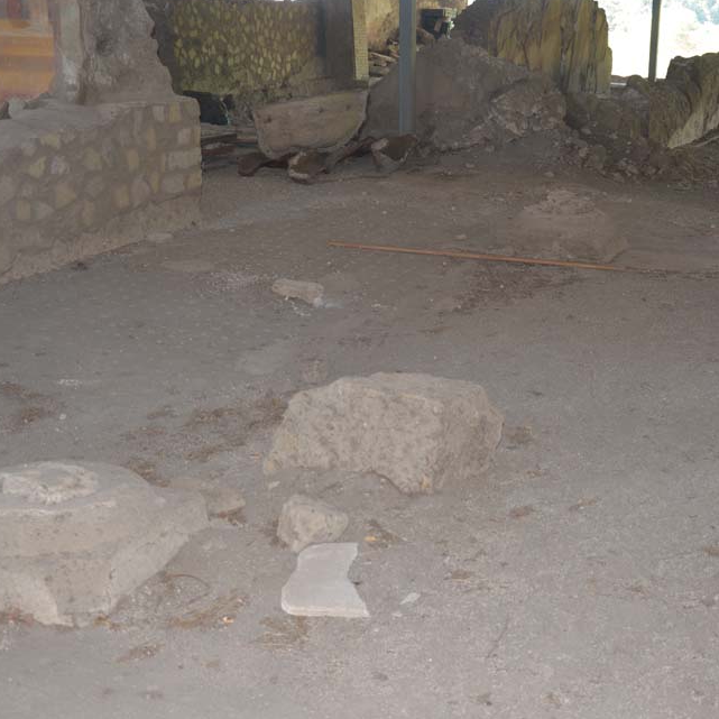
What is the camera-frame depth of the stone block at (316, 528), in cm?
391.6
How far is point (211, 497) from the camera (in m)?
4.13
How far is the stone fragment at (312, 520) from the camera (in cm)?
391.6
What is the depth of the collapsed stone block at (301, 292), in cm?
699.6
